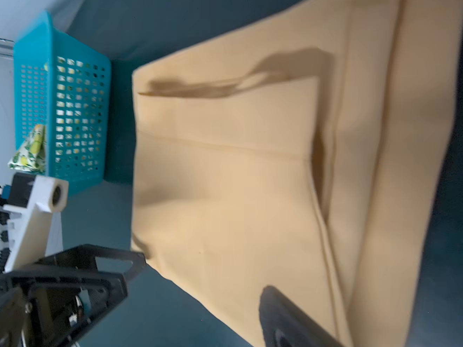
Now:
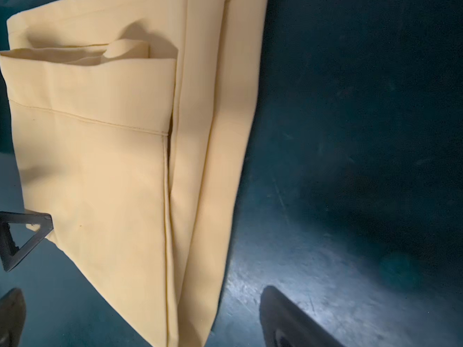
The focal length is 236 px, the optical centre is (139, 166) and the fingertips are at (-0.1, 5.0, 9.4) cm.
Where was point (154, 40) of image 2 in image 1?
[295, 67]
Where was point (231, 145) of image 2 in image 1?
[416, 176]
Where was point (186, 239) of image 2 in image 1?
[350, 275]
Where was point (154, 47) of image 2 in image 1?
[294, 75]
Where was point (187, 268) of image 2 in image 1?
[352, 309]
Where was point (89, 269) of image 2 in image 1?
[216, 299]
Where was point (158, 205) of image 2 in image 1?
[310, 232]
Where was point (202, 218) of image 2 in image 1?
[370, 254]
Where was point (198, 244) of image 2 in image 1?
[365, 284]
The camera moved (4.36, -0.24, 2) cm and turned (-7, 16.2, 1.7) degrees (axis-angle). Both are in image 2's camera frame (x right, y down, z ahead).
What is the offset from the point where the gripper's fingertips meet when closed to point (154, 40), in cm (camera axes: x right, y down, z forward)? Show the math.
Same point in image 1: (295, 67)
Lens distortion: small
Corrected for the turn = (295, 67) rotated by (7, -16.2, -1.7) degrees = (215, 43)
Disparity in x = 215 - 154 = 61 px
Pixels from centre = 215 - 139 = 76 px
Depth = (focal length · move right - pixels from centre · move ahead) / disparity = (236 · 4.36 - 76 · 2) / 61 = (1028.96 - 152) / 61 = 876.96 / 61 = 14.4 cm
Right of the camera ≈ 0.9 cm
Down from the camera ≈ -7.2 cm
From the fingertips = (right, down, depth) - fingertips = (0.9, -7.2, 14.4) - (-0.1, 5.0, 9.4) = (1.0, -12.2, 5.0) cm
Between the fingers? no
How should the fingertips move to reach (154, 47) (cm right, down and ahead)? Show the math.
Same point in image 1: (294, 75)
Lens distortion: small
Corrected for the turn = (294, 75) rotated by (7, -16.2, -1.7) degrees = (214, 51)
Disparity in x = 214 - 154 = 60 px
Pixels from centre = 214 - 139 = 75 px
Depth = (focal length · move right - pixels from centre · move ahead) / disparity = (236 · 4.36 - 75 · 2) / 60 = (1028.96 - 150) / 60 = 878.96 / 60 = 14.6 cm
Right of the camera ≈ 0.9 cm
Down from the camera ≈ -6.9 cm
From the fingertips = (right, down, depth) - fingertips = (0.9, -6.9, 14.6) - (-0.1, 5.0, 9.4) = (1.0, -11.9, 5.2) cm
Between the fingers? no
